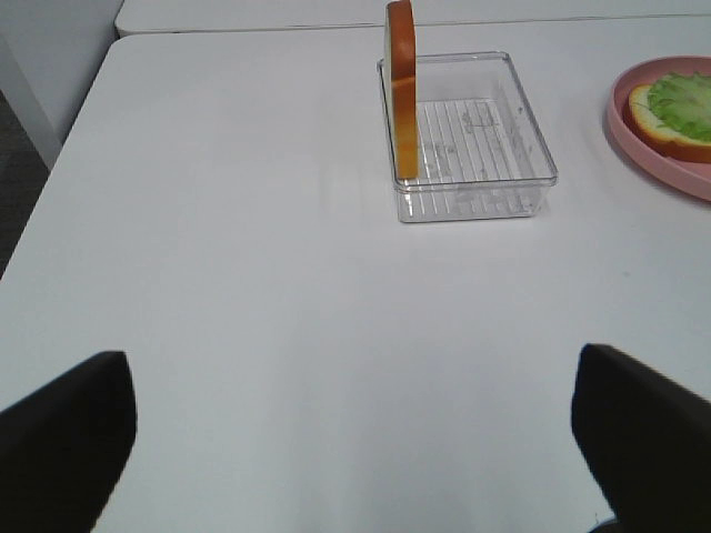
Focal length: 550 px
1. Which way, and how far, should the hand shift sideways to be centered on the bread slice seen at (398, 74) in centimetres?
right: 4.1
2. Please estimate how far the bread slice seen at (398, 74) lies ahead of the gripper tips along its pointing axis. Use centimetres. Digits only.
35.6
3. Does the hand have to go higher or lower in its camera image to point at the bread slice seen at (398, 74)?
up
